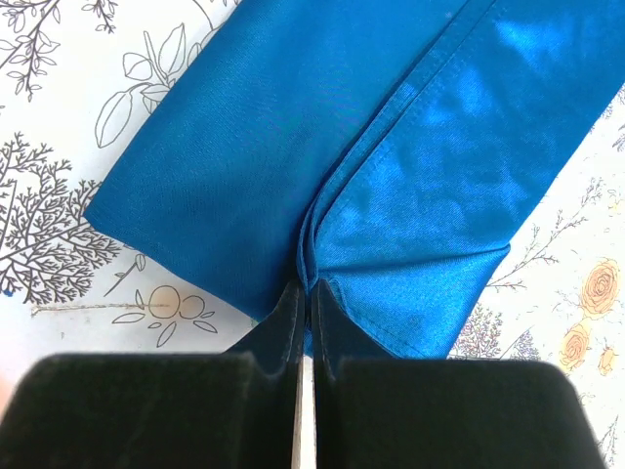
<question>is the spot at pixel (x=323, y=197) more distant from the lens than the spot at pixel (x=104, y=85)
Write 1 for yes and 0 for no.</question>
<answer>1</answer>
<question>I want to know how far the spot at pixel (x=46, y=122) is from the camera. Report lengths in cm. Leave out the unit.</question>
<answer>12.0</answer>
<question>what depth is the spot at pixel (x=433, y=195) at
Report lengths in cm. Leave out the unit.</question>
<answer>16.9</answer>
<question>I'd like the distance from the camera to the spot at pixel (x=478, y=46). Report lengths in cm. Leave out the unit.</question>
<answer>16.7</answer>
<question>So is the spot at pixel (x=582, y=70) further from the camera than 40 centimetres, would you say? Write 1 for yes and 0 for no.</question>
<answer>0</answer>
